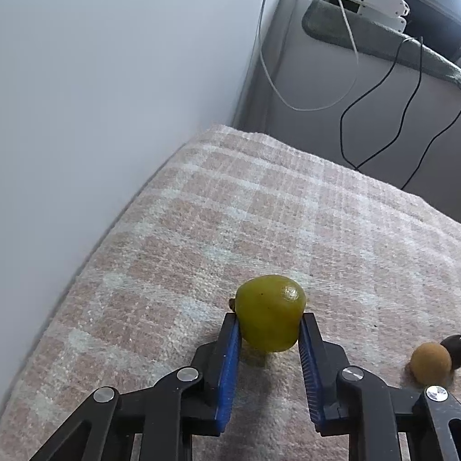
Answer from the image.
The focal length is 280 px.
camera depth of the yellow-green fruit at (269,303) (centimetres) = 11.4
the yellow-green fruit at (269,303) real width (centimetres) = 2.9
